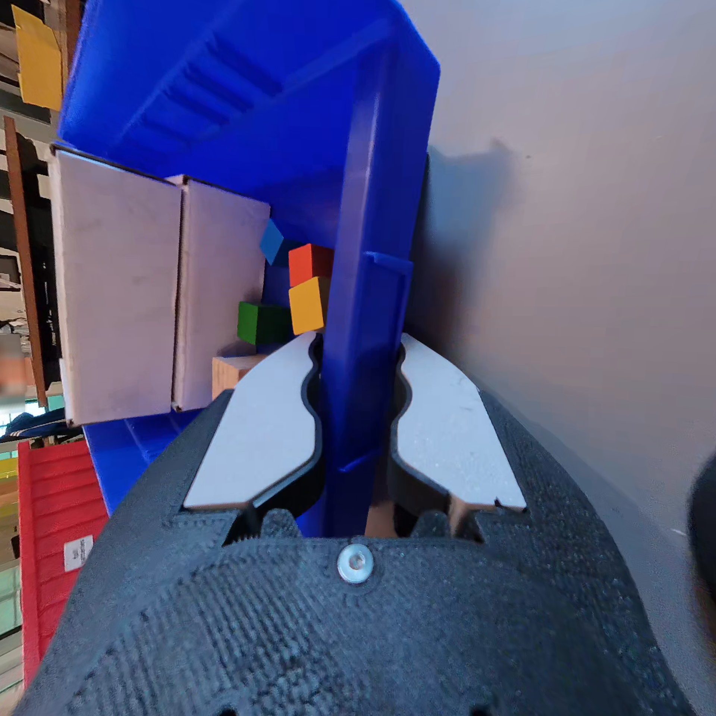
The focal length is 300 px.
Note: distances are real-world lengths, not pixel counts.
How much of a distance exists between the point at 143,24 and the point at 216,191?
80 mm

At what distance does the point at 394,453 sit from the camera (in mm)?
73

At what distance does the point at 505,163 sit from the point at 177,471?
143 mm

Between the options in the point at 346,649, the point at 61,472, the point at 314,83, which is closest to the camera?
the point at 346,649

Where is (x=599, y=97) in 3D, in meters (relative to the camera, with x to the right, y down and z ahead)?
(0.074, -0.079, 0.092)

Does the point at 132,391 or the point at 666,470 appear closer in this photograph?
the point at 666,470

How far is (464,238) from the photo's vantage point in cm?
12.3

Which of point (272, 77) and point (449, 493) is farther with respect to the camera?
point (272, 77)

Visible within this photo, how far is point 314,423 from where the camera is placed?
8.1 centimetres

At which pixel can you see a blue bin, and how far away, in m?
(371, 194), 0.090 m

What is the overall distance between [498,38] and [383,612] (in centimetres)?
17.4

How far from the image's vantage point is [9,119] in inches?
50.65

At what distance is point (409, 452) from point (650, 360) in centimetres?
7.8

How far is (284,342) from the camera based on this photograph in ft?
0.65

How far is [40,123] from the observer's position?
3205 mm

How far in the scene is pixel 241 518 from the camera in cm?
6.2

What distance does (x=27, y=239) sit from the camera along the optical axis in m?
1.17

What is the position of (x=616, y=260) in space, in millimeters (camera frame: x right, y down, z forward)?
(79, -30, 91)

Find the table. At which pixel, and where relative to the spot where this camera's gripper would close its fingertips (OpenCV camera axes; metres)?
(581,232), offset (0.072, -0.031, -0.047)

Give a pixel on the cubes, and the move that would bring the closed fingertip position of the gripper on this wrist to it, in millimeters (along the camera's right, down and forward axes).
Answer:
[308,304], offset (-23, -16, -2)
